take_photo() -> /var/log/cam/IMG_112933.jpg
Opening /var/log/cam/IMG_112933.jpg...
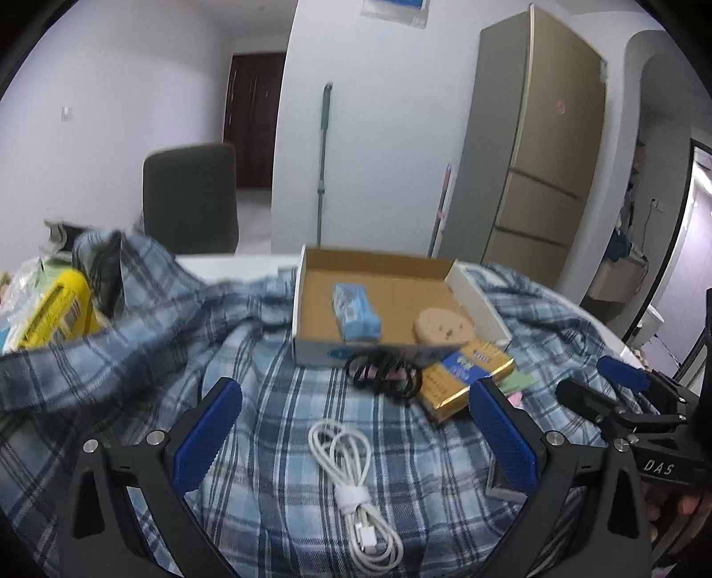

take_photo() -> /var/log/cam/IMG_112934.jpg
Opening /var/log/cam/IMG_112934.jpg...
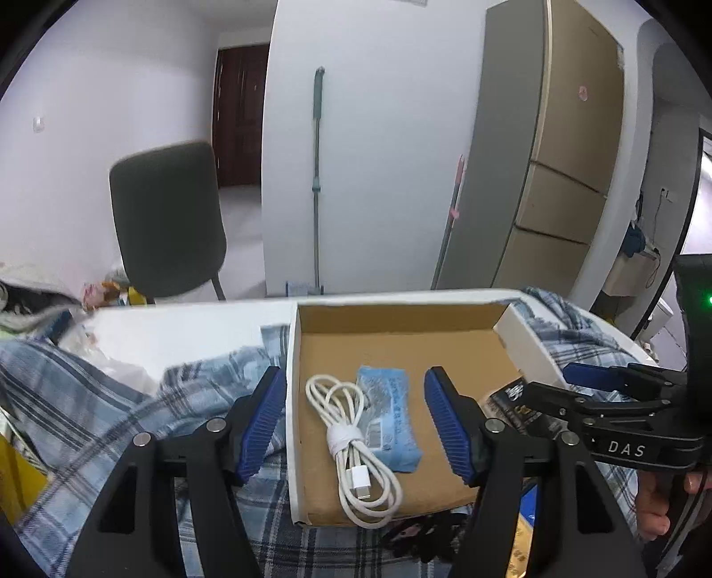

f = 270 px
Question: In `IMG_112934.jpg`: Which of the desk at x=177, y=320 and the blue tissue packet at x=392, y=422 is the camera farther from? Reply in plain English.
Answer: Farther: the desk

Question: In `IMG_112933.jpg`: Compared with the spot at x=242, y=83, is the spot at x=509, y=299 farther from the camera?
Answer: No.

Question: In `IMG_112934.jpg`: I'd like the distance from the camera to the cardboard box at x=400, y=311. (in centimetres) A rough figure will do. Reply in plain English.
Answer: Around 27cm.

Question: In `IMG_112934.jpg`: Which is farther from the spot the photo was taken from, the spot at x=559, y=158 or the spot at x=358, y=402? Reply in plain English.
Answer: The spot at x=559, y=158, it's more distant.

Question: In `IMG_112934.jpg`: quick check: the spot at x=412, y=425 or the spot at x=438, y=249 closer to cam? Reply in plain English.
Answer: Pretty sure it's the spot at x=412, y=425.

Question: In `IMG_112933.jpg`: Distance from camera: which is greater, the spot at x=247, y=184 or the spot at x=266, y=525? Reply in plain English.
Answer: My answer is the spot at x=247, y=184.

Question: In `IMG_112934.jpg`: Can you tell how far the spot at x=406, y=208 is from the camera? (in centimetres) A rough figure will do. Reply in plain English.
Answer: About 126cm.

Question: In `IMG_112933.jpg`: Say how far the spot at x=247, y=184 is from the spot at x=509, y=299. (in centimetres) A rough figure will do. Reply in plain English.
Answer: Just about 401cm.

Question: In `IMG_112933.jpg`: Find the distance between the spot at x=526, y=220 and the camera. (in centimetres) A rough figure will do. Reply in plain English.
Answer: It's about 95cm away.

